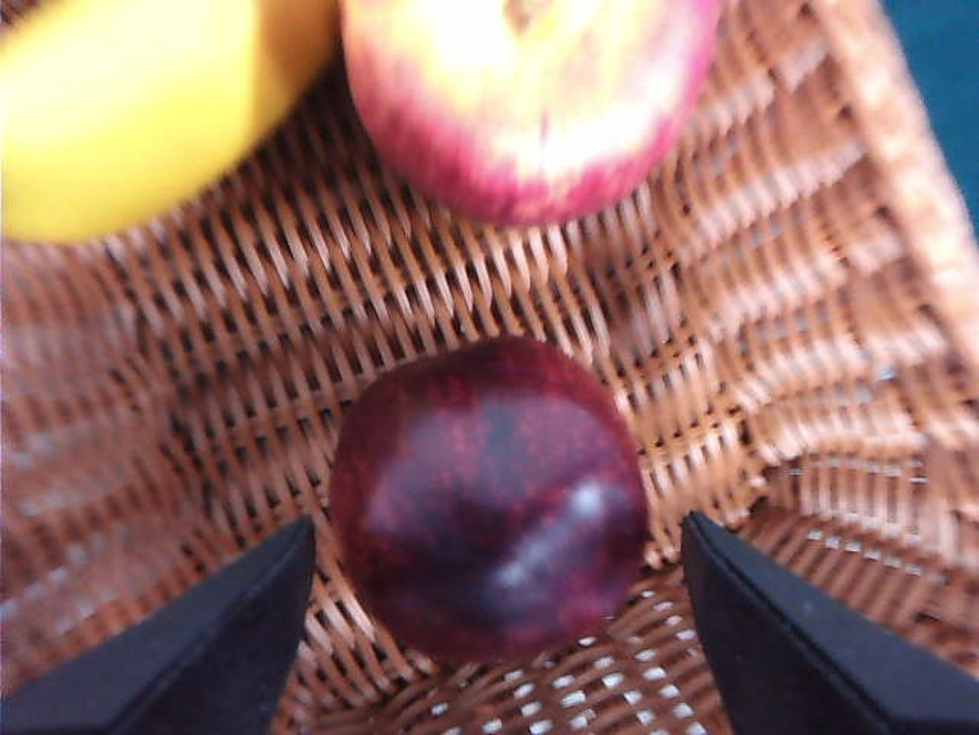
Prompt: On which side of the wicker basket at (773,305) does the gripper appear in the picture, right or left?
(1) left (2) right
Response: (1)

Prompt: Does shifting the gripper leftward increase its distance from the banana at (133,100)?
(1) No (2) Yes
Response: (1)

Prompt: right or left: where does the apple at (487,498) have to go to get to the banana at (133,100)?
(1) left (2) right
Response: (1)

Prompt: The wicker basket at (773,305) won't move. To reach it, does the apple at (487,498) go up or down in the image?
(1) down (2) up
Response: (2)

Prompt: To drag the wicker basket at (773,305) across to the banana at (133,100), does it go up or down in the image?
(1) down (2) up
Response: (2)

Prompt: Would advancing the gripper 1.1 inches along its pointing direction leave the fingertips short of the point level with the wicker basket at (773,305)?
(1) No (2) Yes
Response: (2)

